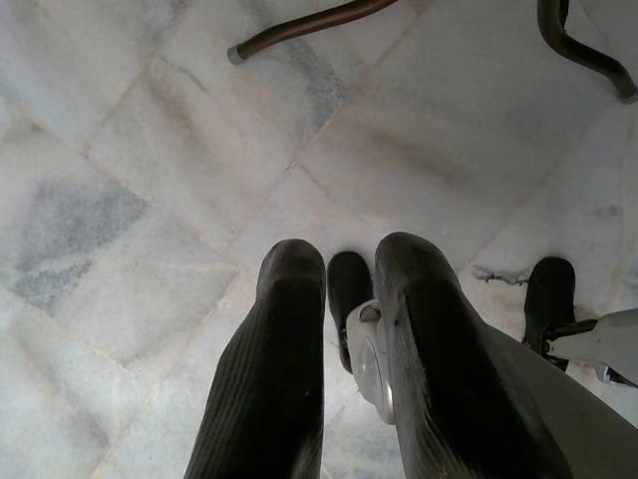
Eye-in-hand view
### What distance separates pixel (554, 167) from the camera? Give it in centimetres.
64.1 cm

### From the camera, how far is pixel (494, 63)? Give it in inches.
24.8 in

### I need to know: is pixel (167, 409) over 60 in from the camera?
no

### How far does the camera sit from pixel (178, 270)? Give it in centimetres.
65.2 cm

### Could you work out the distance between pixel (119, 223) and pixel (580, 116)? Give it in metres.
0.751 m

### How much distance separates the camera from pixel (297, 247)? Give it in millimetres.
91 mm

